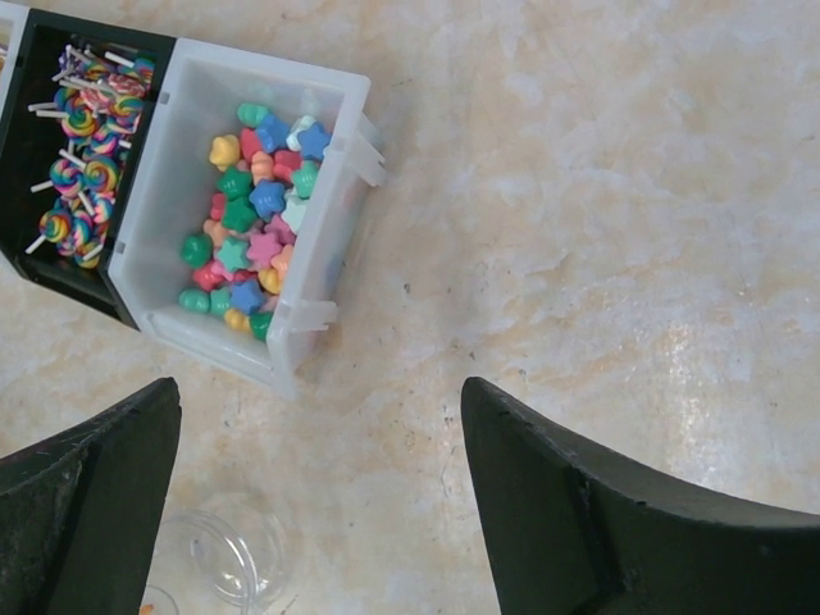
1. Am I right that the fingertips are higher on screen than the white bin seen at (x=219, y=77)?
nope
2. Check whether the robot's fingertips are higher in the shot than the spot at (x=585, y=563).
yep
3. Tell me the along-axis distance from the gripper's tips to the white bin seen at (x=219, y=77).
approx. 23.2cm
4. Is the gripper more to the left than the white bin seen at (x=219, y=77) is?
nope
